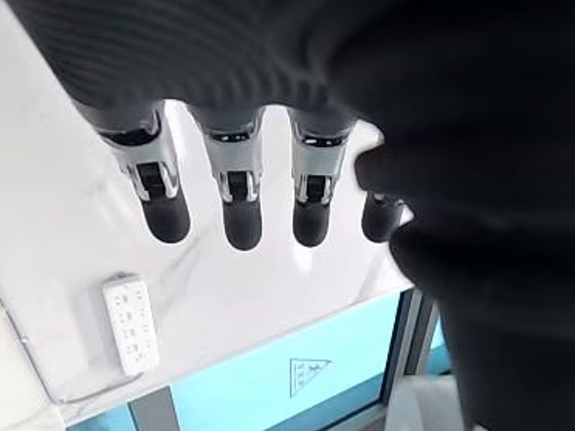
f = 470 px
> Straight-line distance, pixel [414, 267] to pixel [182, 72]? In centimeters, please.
5.6 cm
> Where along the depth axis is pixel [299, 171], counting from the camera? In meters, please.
0.180 m
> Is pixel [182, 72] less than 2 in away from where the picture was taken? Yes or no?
No
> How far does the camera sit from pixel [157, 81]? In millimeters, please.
93 mm
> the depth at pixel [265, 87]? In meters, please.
0.096 m
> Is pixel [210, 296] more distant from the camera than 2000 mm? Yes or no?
No
